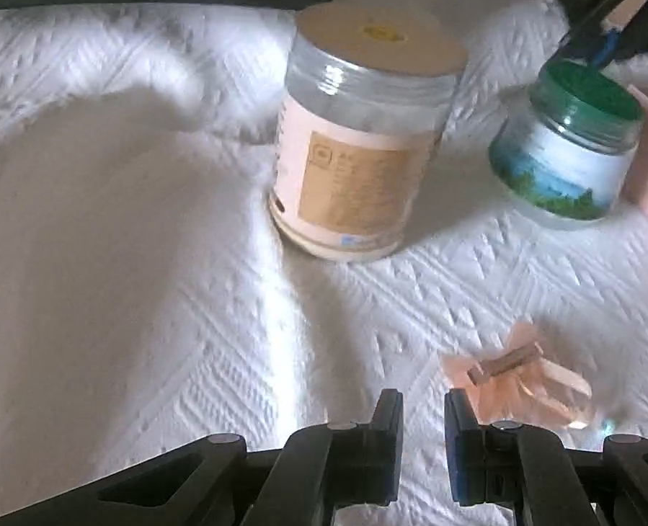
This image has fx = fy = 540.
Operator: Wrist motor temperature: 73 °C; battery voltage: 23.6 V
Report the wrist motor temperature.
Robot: The wrist motor temperature is 73 °C.
Operator: How far from the camera would you say the small crumpled pink wrapper located at <517, 383> is?
Robot: approx. 20.5 centimeters
Operator: What is the depth value of the green-lidded jar located at <568, 149>?
Robot: approx. 25.9 centimeters
Operator: how far is the white textured cloth located at <96, 228> from point <3, 498> in real life
Robot: approx. 12.4 centimeters
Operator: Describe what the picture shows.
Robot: Two lidded jars and a crumpled pinkish wrapper rest on a white textured cloth, with black gripper fingers at the bottom edge.
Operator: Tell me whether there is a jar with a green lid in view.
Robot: Yes, there is.
Operator: How far does the beige lid located at <379, 39> lie from the point of view of this shot?
Robot: approx. 20.2 centimeters
